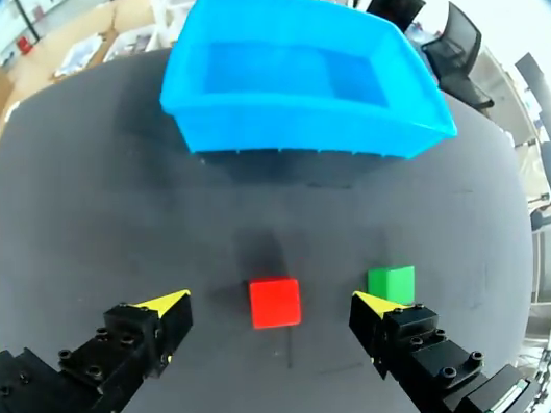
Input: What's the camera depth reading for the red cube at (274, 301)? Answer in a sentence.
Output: The depth is 0.126 m.
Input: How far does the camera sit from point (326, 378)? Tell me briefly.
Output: 0.143 m or so.
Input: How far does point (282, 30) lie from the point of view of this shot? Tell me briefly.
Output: About 0.191 m.
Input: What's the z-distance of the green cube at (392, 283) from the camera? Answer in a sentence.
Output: It's roughly 0.141 m from the lens.
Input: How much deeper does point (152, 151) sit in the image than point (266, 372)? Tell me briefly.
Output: 0.026 m, approximately.
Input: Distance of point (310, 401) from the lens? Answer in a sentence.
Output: That's 0.136 m.
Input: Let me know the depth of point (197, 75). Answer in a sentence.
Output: I'd say 0.155 m.
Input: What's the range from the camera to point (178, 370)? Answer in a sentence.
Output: It's roughly 0.126 m from the lens.
